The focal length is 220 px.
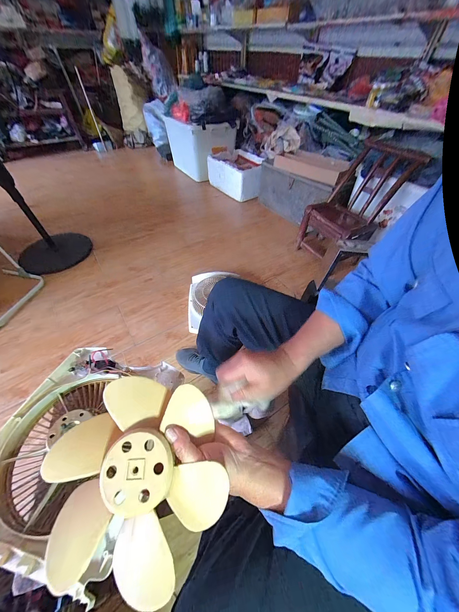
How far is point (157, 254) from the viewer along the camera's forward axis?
151.8 cm

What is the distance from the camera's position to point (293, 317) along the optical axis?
54.2 centimetres

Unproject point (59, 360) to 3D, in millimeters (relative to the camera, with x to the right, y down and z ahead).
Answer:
(-800, 256, 1015)

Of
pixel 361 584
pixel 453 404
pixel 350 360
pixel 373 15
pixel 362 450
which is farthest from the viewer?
pixel 373 15

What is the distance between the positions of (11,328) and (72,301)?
0.301m

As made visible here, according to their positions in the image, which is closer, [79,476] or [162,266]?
[79,476]

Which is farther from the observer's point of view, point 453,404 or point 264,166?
point 264,166

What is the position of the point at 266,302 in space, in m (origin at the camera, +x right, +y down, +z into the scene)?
(0.095, -0.009, 0.552)

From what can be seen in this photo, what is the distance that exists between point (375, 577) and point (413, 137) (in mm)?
2136

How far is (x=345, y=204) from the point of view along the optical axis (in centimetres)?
144.1

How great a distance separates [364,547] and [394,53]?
95.12 inches

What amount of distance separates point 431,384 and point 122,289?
1.372m

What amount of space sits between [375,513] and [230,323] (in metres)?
0.404

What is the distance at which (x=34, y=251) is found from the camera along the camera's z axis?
1.505 m

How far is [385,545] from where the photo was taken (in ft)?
0.778

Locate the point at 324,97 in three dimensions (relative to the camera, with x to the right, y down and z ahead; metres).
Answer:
(0.720, -1.591, 1.648)

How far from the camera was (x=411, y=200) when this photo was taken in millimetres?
1254

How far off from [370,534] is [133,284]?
1369 millimetres

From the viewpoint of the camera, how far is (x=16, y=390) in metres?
0.926

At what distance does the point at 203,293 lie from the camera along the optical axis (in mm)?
1149

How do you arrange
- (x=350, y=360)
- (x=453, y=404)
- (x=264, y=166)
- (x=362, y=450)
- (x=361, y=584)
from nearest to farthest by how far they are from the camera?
(x=453, y=404) → (x=361, y=584) → (x=362, y=450) → (x=350, y=360) → (x=264, y=166)

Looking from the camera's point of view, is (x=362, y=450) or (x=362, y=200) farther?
(x=362, y=200)

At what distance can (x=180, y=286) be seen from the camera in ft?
4.348
